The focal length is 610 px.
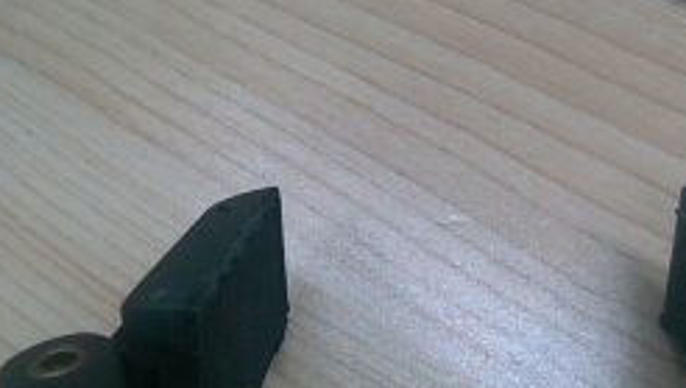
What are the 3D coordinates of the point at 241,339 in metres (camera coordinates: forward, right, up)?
(0.077, -0.012, -0.018)

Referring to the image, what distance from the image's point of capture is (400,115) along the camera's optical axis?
0.418ft

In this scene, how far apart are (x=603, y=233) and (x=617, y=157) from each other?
1.8 centimetres

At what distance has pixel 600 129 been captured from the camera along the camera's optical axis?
11.9cm

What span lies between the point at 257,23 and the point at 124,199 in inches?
2.00

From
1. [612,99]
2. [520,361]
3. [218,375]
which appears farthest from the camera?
[612,99]

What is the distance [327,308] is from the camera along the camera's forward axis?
109mm

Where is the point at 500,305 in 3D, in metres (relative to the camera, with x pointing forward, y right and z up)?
(0.105, 0.028, -0.020)

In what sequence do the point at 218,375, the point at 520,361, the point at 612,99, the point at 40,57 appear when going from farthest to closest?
the point at 40,57, the point at 612,99, the point at 520,361, the point at 218,375

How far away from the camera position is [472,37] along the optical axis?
0.135 m

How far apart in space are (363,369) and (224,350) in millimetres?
37

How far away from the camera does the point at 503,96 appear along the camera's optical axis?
4.98 inches

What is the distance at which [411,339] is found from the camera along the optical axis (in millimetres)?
104

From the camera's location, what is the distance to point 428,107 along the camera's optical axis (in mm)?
128

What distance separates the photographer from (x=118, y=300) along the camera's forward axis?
116mm

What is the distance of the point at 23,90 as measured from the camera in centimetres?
14.3

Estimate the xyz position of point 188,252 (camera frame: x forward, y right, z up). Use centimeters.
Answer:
(7.7, -1.8, -0.7)

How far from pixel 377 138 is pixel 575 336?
0.055 m

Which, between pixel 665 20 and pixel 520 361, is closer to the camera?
pixel 520 361

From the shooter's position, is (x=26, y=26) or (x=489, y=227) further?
(x=26, y=26)

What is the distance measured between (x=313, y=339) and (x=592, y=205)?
2.27 inches

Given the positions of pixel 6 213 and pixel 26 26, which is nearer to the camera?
pixel 6 213

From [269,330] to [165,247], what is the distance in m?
0.041
